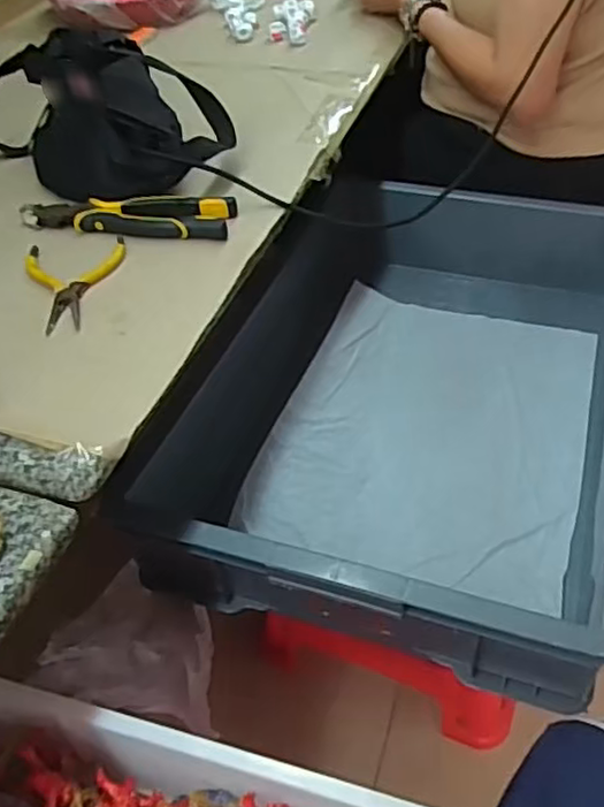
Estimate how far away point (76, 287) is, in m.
0.60
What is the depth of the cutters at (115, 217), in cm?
67.1
